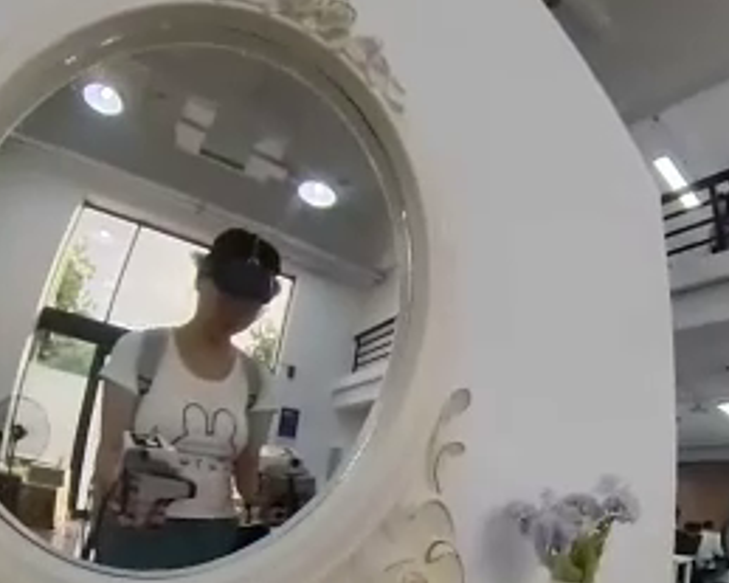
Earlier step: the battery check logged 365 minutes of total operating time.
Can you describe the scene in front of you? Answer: I'm looking at a round mirror in an ornate frame, which reflects a person wearing a dark headset and holding a device. Behind the person, the reflection shows a bright room with large windows and ceiling lights. Some flowers stand to the lower right, and a railing is visible on an upper level at the right.
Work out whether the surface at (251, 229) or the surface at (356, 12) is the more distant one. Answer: The surface at (356, 12).
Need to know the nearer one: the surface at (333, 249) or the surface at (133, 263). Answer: The surface at (133, 263) is in front.
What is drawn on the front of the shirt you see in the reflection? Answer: It has a simple dark outline of a rabbit-like head with two long ears.
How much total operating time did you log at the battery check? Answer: I logged 365 minutes of total operating time.
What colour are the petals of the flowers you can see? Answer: Pale purple-grey.
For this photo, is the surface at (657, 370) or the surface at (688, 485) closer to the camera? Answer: The surface at (657, 370) is nearer.
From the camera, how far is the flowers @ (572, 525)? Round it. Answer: The camera is 36 cm from the flowers @ (572, 525).
